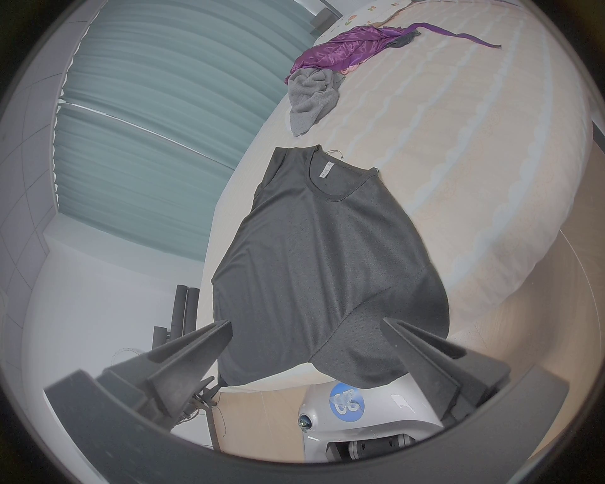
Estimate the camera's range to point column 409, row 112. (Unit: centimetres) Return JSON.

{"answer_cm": 17.1}

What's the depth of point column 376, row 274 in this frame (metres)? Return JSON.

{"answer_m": 0.154}

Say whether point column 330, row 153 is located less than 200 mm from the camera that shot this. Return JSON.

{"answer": false}

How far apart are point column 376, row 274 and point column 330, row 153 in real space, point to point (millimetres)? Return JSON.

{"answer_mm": 239}

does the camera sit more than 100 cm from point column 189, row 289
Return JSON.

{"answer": true}

